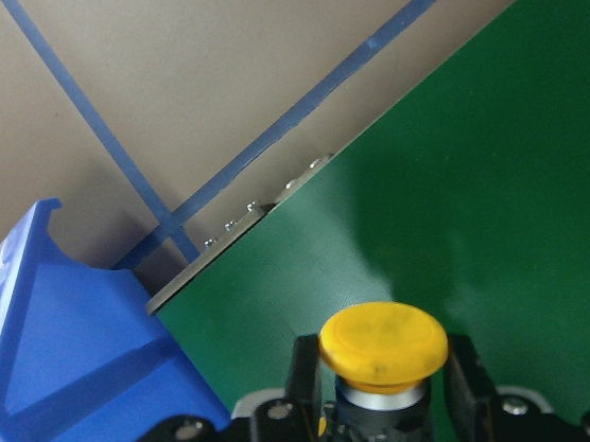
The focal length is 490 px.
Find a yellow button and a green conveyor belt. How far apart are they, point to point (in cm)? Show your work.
Yellow button: pixel (383, 347), depth ≈ 14.1 cm
Green conveyor belt: pixel (505, 204), depth ≈ 19.4 cm
Offset across the image ≈ 6.6 cm
Depth offset = 19.4 - 14.1 = 5.3 cm
Straight-line distance = √(offset across the image² + depth offset²) = √(6.6² + 5.3²) = 8.5 cm
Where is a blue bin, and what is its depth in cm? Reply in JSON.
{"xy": [92, 370], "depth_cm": 22.1}
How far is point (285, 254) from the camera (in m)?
0.216
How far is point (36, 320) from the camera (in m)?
0.221
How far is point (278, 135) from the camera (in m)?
0.288
